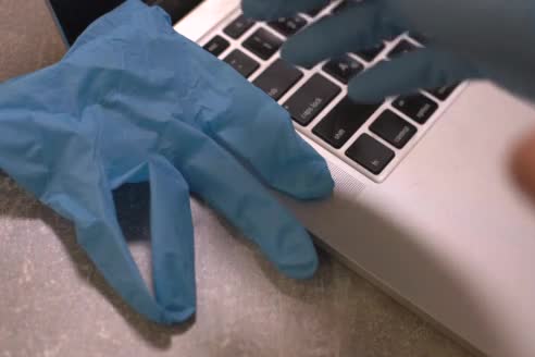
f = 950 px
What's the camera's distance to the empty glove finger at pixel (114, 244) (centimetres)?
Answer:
The empty glove finger at pixel (114, 244) sits 46.7 cm from the camera.
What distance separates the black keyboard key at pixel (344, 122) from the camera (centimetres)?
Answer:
Looking through the camera, the black keyboard key at pixel (344, 122) is about 51.9 cm away.
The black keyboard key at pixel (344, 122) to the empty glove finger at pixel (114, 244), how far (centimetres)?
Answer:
The vector from the black keyboard key at pixel (344, 122) to the empty glove finger at pixel (114, 244) has a length of 14.0 cm.
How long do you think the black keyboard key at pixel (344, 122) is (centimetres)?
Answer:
The overall length of the black keyboard key at pixel (344, 122) works out to 3.8 cm.
